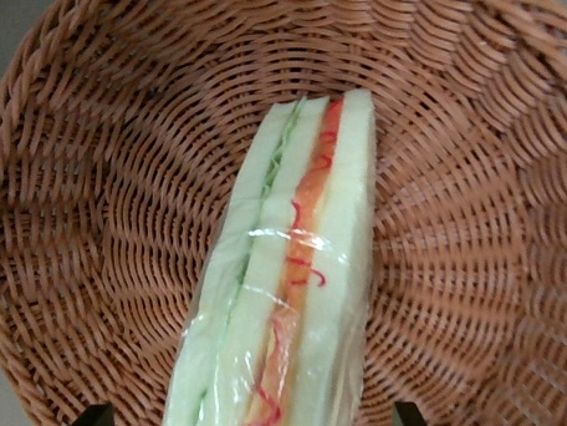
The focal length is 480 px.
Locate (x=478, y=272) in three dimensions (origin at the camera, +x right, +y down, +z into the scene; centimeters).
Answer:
(9.0, 2.7, 21.6)

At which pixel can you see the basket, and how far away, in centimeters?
(517,170), 20.8 centimeters

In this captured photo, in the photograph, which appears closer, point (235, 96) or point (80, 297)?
point (235, 96)

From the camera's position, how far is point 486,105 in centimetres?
20.0

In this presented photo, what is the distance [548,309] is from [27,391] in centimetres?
24.7

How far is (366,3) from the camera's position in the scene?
19.6 centimetres

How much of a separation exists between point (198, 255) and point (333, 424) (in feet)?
0.43

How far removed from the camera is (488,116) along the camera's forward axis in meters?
0.20

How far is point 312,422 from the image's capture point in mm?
133

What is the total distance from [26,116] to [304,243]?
141mm

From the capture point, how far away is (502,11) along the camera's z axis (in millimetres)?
163

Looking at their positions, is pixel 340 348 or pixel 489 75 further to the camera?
pixel 489 75

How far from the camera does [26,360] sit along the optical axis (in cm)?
24.3

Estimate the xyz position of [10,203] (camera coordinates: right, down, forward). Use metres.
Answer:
(-0.125, -0.004, 0.230)

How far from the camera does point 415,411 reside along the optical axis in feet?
0.44

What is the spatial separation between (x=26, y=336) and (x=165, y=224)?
0.09 m

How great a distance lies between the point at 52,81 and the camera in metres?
0.21

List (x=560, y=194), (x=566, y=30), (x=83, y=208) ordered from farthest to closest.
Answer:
(x=83, y=208) > (x=560, y=194) > (x=566, y=30)

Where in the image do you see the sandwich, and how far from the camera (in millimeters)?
(279,319), 144 millimeters
